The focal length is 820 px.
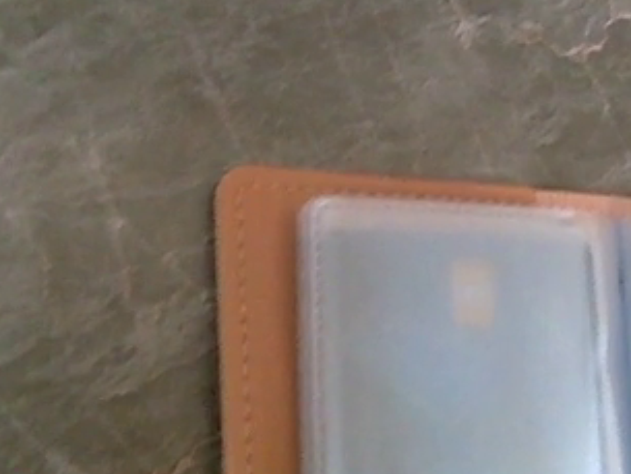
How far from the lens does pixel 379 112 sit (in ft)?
0.476

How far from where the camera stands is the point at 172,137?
0.435 feet

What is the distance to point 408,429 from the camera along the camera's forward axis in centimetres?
12.5

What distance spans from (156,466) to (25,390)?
0.071ft

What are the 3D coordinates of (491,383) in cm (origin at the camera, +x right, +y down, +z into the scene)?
(2.9, 2.4, 13.1)

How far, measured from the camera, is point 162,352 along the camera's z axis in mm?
126

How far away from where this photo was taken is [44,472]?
4.65 inches

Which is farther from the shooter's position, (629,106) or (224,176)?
(629,106)

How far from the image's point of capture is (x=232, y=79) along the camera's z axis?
0.138 metres

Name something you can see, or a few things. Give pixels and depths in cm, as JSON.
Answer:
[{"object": "desk", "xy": [61, 54], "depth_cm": 12.9}, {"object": "card holder", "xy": [578, 468], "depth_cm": 13.4}]

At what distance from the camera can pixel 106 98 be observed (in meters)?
0.130

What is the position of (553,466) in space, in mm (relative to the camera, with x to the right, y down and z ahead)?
(40, 39, 132)

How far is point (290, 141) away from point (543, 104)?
0.053 m

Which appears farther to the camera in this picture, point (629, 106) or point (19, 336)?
point (629, 106)

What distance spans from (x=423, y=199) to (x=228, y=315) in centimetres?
3.7

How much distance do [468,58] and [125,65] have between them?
0.203 feet

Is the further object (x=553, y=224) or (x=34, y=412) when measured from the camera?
(x=553, y=224)

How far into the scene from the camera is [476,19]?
15.5 cm
